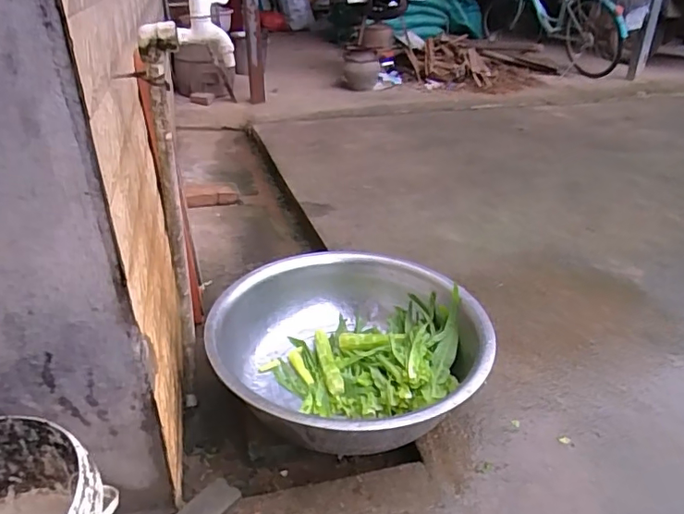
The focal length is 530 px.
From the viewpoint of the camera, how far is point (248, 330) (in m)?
1.144

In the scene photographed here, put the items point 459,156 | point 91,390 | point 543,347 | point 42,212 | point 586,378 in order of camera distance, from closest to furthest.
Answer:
point 42,212 < point 91,390 < point 586,378 < point 543,347 < point 459,156

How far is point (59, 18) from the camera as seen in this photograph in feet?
1.613

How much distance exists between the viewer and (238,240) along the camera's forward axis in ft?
5.817

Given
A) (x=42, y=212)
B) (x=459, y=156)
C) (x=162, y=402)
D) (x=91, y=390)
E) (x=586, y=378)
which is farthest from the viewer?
(x=459, y=156)

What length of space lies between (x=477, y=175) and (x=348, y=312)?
937 mm

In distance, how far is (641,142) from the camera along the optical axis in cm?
208.6

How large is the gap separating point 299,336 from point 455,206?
809 millimetres

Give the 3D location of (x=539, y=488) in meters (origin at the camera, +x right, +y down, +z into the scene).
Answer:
(0.324, 0.380, 0.865)

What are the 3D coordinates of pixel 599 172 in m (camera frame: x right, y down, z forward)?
(0.941, -0.309, 1.927)

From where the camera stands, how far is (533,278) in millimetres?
1407

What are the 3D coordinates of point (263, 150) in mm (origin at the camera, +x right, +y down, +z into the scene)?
(-384, -525, 2592)

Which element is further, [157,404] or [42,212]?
[157,404]

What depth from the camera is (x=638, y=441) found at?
0.930m

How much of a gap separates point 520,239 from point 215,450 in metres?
1.052

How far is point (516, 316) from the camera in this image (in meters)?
1.282

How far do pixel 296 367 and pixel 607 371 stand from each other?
64.0cm

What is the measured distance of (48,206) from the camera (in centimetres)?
57.5

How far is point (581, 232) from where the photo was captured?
5.161ft

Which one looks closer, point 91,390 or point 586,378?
point 91,390

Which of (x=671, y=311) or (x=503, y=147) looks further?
(x=503, y=147)

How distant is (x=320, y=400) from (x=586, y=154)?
5.060 feet

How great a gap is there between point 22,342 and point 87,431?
16.7 centimetres
